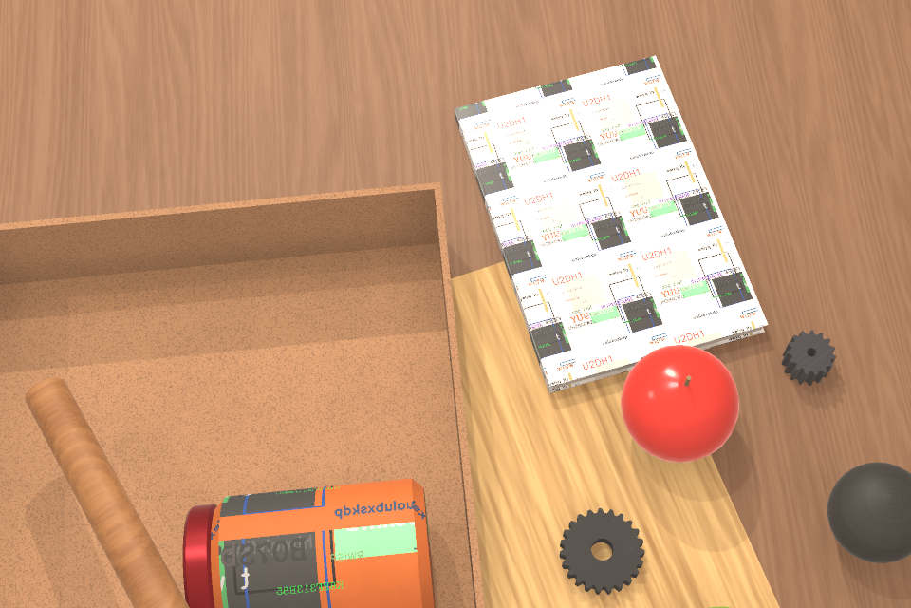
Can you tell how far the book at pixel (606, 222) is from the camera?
Approx. 89.5 cm
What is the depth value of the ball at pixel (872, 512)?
Approx. 77.4 cm
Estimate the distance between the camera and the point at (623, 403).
Approx. 81.8 cm
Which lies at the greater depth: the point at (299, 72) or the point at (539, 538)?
The point at (299, 72)
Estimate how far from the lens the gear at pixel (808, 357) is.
Approx. 85.0 cm
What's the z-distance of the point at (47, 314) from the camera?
Approx. 88.8 cm
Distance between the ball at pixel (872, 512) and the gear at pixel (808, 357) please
Approx. 11.3 cm
